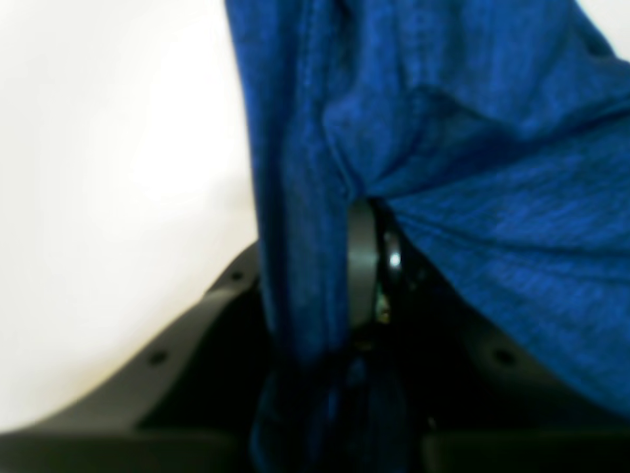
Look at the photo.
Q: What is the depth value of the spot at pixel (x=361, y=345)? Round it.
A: Around 10 cm.
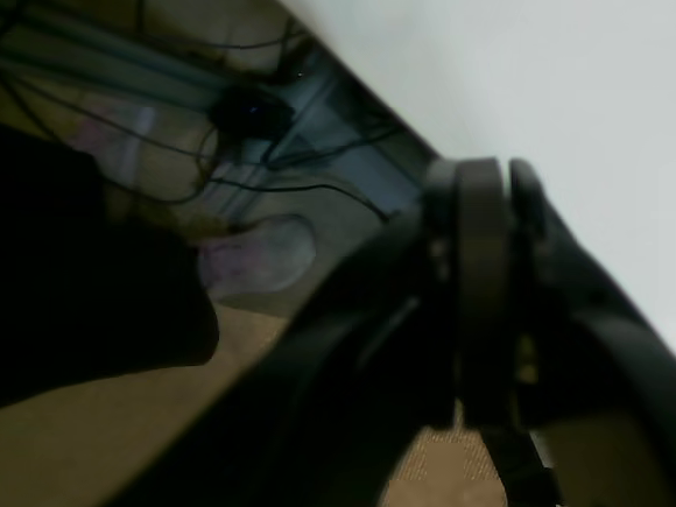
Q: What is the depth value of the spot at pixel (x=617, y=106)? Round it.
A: Around 15 cm.
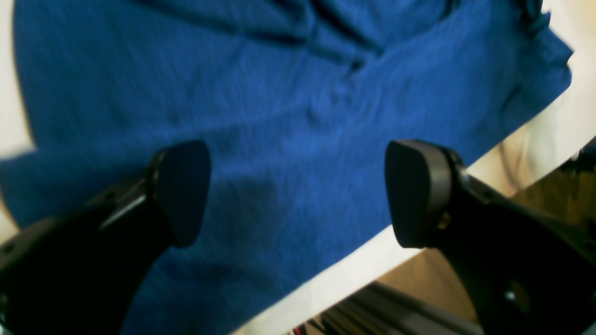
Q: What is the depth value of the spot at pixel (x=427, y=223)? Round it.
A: Around 8 cm.
